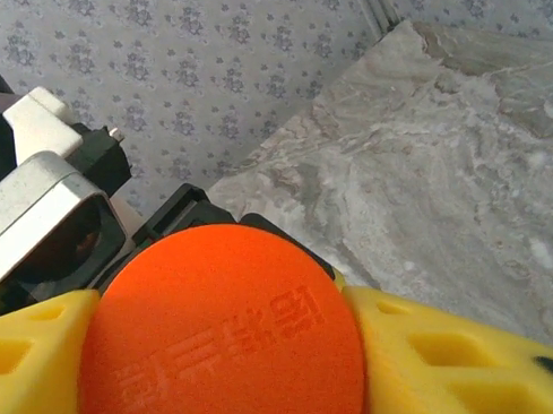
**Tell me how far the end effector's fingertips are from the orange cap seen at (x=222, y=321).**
1.8 cm

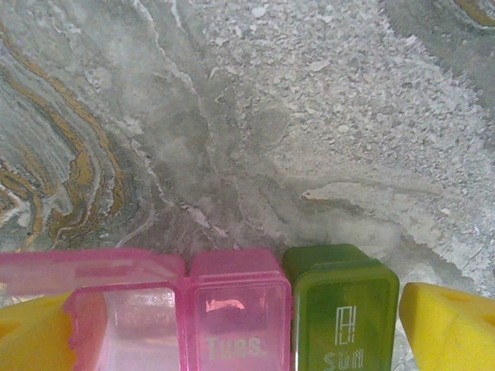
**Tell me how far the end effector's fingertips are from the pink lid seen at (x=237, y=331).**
1.3 cm

